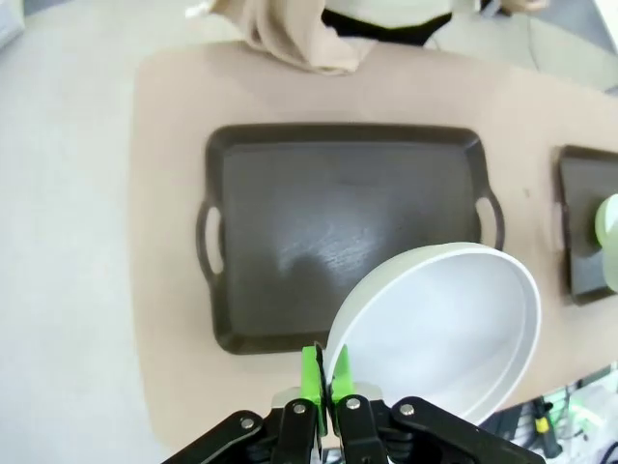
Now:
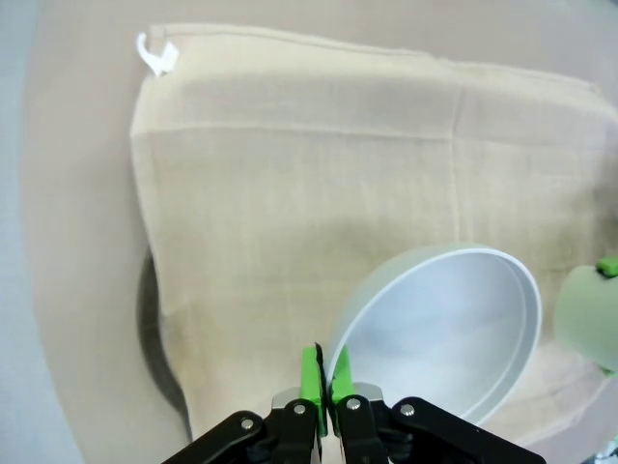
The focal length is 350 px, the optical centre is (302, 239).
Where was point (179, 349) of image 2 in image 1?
[193, 252]
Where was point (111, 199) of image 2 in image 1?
[167, 179]
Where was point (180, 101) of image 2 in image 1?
[200, 138]
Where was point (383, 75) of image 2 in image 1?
[294, 123]
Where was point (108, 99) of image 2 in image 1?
[168, 135]
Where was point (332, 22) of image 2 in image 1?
[270, 100]
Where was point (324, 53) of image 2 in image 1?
[266, 115]
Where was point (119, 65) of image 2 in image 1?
[172, 120]
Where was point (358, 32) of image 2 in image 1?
[283, 103]
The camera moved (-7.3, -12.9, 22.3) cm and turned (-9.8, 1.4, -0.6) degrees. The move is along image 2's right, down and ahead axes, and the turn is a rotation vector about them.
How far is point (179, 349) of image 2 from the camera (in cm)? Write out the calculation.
Match in image 1: (193, 252)
Lens distortion: too large to triangulate
Estimated depth ~ 20.5 cm
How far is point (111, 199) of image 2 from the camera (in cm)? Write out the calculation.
Match in image 1: (167, 179)
Lens distortion: too large to triangulate
Estimated depth ~ 18.6 cm
